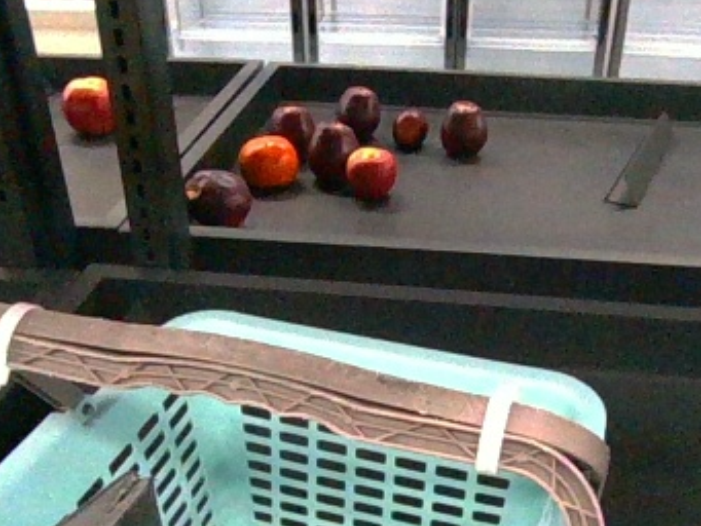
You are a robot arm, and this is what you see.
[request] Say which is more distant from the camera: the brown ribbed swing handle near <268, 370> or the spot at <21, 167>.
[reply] The spot at <21, 167>.
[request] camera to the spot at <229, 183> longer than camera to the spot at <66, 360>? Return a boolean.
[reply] True
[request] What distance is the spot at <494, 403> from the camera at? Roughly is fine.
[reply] 28 cm.
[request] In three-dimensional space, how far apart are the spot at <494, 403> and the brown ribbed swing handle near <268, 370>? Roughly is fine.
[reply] 9 cm.
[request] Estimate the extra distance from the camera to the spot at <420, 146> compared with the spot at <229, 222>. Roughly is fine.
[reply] 31 cm.
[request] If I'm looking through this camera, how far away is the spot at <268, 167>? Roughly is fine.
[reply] 123 cm.
